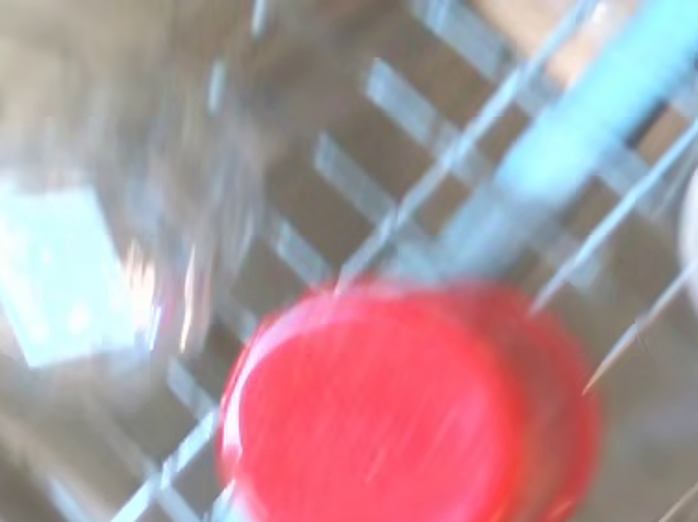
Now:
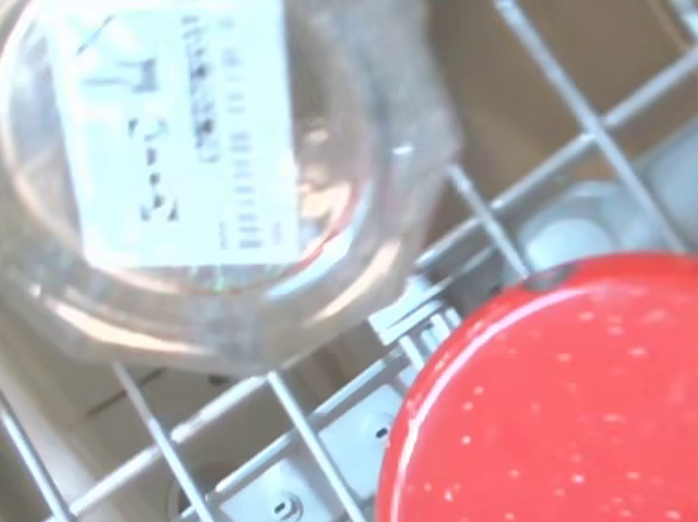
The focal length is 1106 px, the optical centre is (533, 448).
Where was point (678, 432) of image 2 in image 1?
[361, 397]
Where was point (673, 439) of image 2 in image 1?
[359, 402]
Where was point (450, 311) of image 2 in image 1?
hidden
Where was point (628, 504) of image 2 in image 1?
[344, 444]
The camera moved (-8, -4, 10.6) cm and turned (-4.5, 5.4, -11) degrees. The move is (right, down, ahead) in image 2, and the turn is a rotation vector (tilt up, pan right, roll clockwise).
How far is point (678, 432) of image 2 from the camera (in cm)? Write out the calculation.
Same point in image 1: (361, 397)
Lens distortion: small
Without the rotation = (361, 397) rotated by (4.5, -5.4, 11) degrees = (273, 265)
Shift in x = 273 − 678 = -405 px
Pixels from centre = 273 − 533 = -260 px
Depth = (focal length × move right − pixels from centre × move ahead) / shift = (1106 × (-8) − (-260) × 10.6) / (-405) = (-8848 − (-2756)) / (-405) = -6092 / (-405) = 15.0 cm
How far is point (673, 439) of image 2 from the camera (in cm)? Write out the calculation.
Same point in image 1: (359, 402)
Lens distortion: small
Without the rotation = (359, 402) rotated by (4.5, -5.4, 11) degrees = (270, 270)
Shift in x = 270 − 673 = -403 px
Pixels from centre = 270 − 533 = -263 px
Depth = (focal length × move right − pixels from centre × move ahead) / shift = (1106 × (-8) − (-263) × 10.6) / (-403) = (-8848 − (-2787.8)) / (-403) = -6060.2 / (-403) = 15.0 cm
